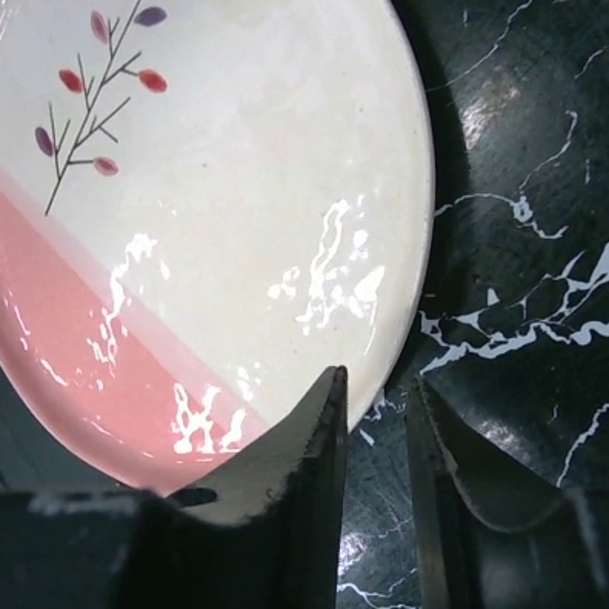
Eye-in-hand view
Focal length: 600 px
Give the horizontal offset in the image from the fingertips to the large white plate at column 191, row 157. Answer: 2.4 inches left
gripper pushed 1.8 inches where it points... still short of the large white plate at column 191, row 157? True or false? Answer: True
